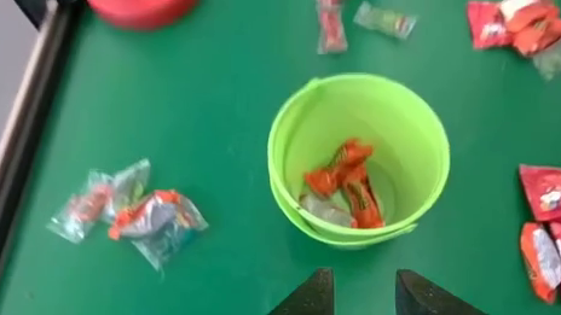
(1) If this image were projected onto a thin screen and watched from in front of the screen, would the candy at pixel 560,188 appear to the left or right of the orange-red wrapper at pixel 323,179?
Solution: Right.
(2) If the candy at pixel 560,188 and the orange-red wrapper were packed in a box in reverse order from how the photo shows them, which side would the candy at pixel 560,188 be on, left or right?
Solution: Left.
